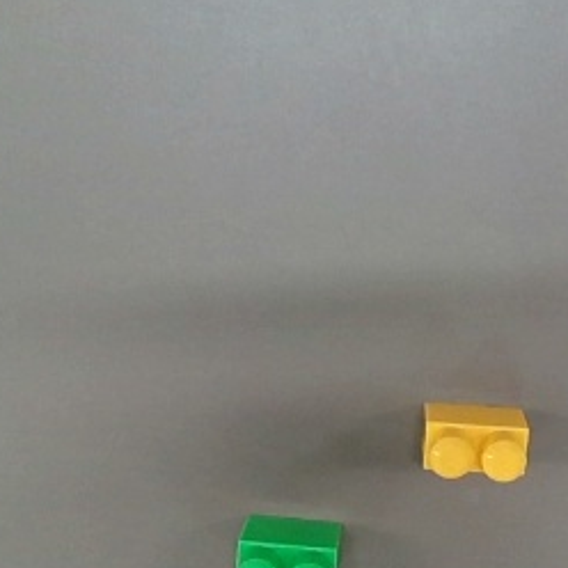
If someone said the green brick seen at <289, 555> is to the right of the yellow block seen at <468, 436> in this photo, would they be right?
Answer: No
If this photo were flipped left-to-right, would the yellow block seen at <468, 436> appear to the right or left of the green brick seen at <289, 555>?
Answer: Left
